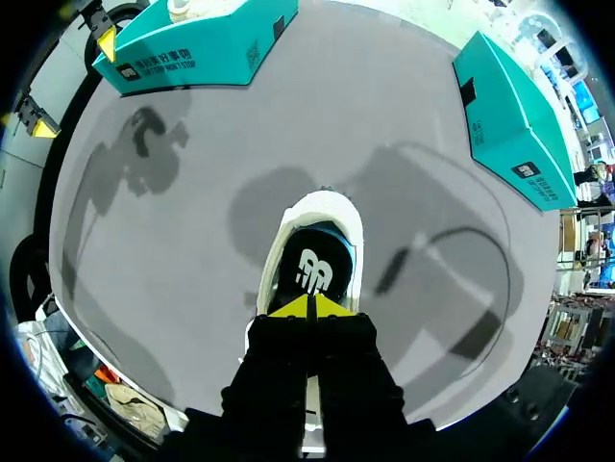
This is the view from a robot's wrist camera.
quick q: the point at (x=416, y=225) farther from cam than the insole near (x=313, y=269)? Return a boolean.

true

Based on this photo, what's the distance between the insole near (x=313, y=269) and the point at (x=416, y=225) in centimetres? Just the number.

17.2

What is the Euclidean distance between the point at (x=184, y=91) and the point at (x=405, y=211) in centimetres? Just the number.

41.0

